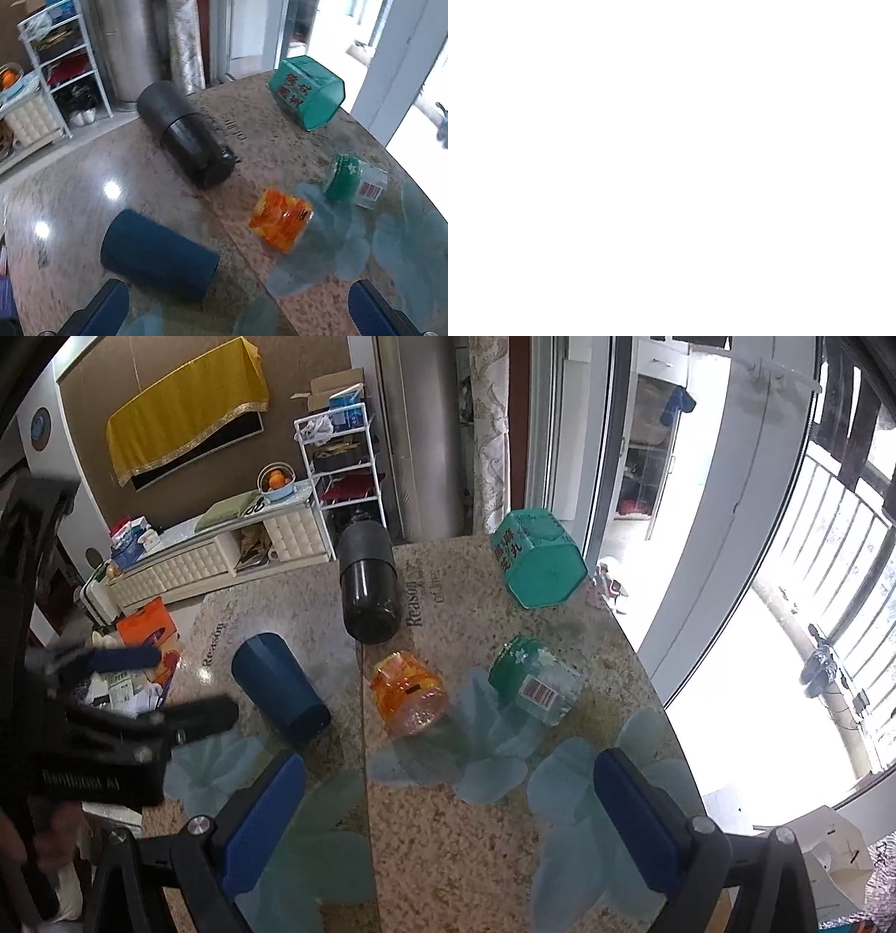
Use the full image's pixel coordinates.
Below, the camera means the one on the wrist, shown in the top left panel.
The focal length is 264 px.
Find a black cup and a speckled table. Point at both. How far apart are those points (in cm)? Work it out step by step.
Black cup: at (186, 136), depth: about 31.9 cm
Speckled table: at (313, 308), depth: about 29.0 cm
Gap in the image plane: about 26.0 cm
Depth gap = 31.9 - 29.0 = 2.9 cm
Straight-line distance = sqrt(gap in the image plane^2 + depth gap^2) = sqrt(26.0^2 + 2.9^2) = 26.2 cm
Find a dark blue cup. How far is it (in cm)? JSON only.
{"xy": [159, 260], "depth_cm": 24.4}
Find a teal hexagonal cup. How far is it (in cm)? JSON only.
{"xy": [308, 93], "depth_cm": 36.1}
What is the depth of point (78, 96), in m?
1.29
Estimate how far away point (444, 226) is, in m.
0.36
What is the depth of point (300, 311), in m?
0.29
